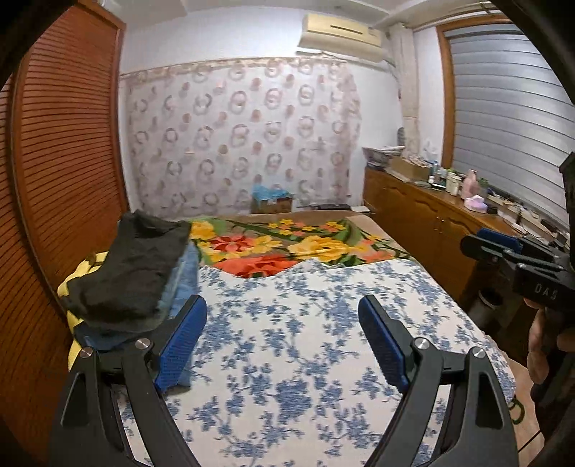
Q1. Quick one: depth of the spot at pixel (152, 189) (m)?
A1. Roughly 1.88 metres from the viewpoint.

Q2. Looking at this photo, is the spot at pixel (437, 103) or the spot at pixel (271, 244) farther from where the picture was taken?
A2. The spot at pixel (437, 103), it's more distant.

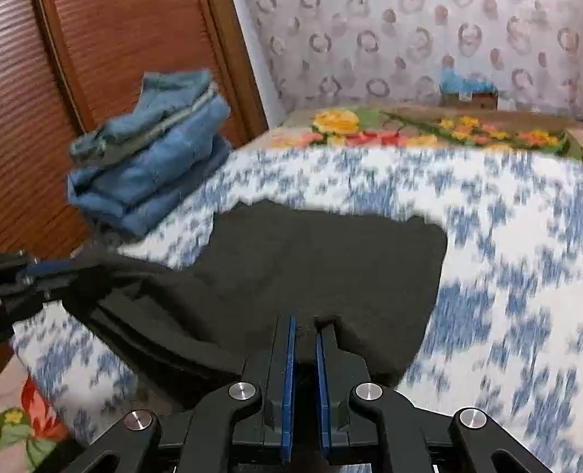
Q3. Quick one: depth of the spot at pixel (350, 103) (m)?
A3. Roughly 2.17 metres from the viewpoint.

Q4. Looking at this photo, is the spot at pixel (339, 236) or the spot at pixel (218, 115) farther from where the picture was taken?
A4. The spot at pixel (218, 115), it's more distant.

